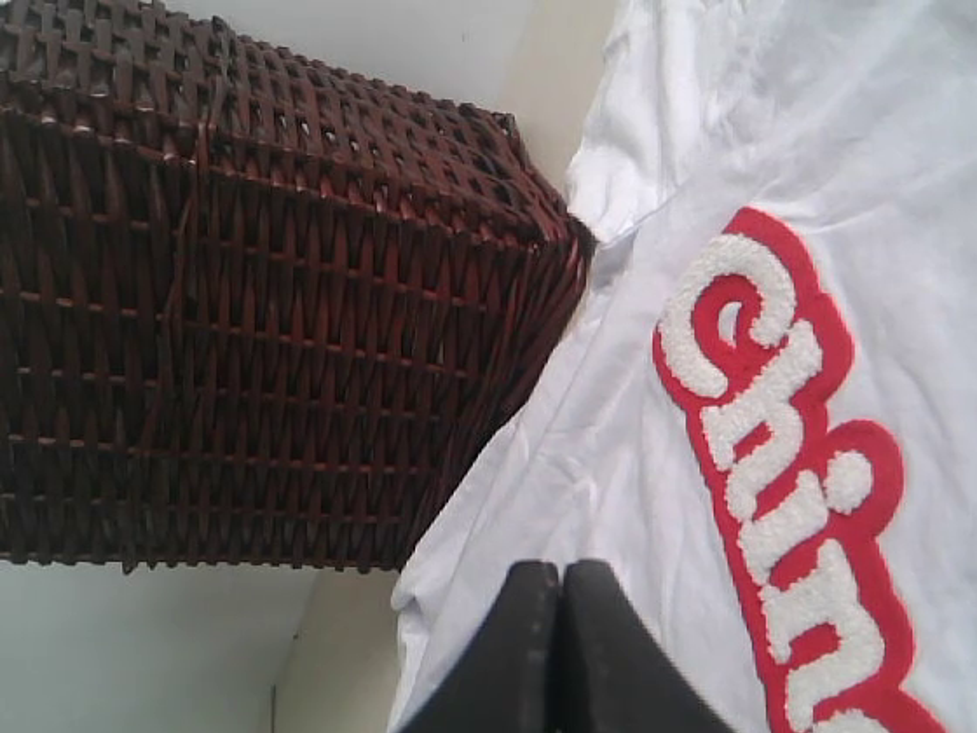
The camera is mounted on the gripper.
Q1. how far sideways is the basket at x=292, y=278 from the tool tip
A. 13.2 cm to the right B. 13.2 cm to the left
A1. B

Q2. Tell me how far into the scene the basket sits, measured from the camera.
A. 44.0 cm B. 126.3 cm C. 62.5 cm D. 88.9 cm
A2. A

Q3. would 30 cm of forward travel leave the gripper short of the white T-shirt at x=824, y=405
A. Yes B. No
A3. B

Q4. How far left or right of the fingertips is the white T-shirt?
A. 9.1 cm to the right B. 9.1 cm to the left
A4. A

